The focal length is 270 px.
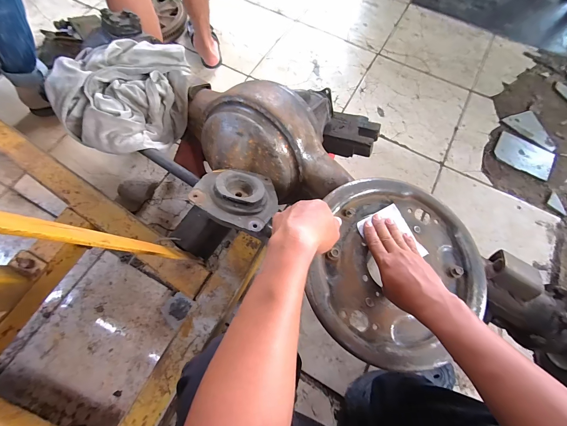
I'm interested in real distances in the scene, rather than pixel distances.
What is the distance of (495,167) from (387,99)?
448 millimetres

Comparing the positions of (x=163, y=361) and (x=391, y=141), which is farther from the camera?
(x=391, y=141)

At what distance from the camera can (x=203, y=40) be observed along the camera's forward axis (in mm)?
943

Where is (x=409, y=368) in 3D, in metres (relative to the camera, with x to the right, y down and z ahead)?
(0.176, 0.217, 0.372)

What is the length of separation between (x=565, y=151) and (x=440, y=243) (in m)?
0.962

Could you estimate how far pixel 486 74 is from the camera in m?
1.115

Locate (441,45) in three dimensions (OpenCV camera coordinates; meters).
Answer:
(0.664, -0.705, 1.122)

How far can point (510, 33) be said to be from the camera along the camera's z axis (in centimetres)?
116.8

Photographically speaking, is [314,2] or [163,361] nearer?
[163,361]

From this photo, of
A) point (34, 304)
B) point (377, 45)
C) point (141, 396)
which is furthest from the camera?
point (377, 45)

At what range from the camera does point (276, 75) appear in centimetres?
104.7

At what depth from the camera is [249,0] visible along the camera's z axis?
1.197 metres

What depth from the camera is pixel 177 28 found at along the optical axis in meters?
1.083

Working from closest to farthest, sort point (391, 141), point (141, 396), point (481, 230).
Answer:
point (141, 396) < point (481, 230) < point (391, 141)

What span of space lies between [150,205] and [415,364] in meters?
0.793

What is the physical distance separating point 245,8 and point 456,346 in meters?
1.423

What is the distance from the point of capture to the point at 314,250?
29.4 centimetres

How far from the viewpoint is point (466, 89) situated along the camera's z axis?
105.3cm

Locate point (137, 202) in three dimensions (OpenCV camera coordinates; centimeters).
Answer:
(-45.4, -3.4, 83.0)

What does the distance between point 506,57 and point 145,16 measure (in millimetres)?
1401

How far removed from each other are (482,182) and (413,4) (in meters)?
0.931

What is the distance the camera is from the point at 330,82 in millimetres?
1055

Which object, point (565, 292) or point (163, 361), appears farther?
point (163, 361)
